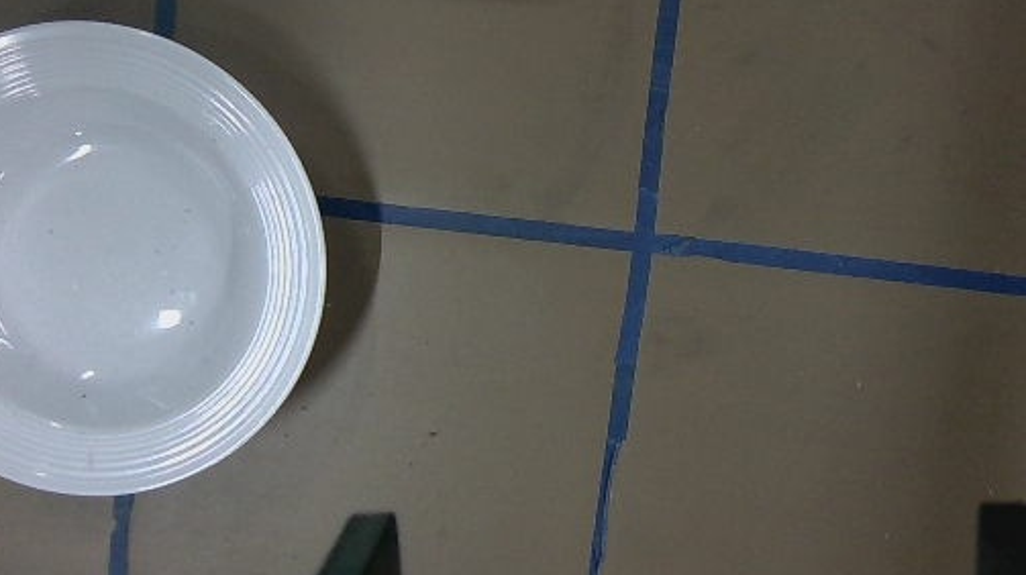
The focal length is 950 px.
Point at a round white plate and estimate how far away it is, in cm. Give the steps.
Pixel: (143, 259)
Edge pixels: (139, 31), (139, 490)
Size in pixels = 490 - 31 = 459 px
Actual size: about 21.7 cm
Distance = focal length * actual size / size in pixels = 950 * 21.7 / 459 = 44.9 cm
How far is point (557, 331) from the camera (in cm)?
47.7
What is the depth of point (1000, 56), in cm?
46.8
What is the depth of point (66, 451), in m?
0.452
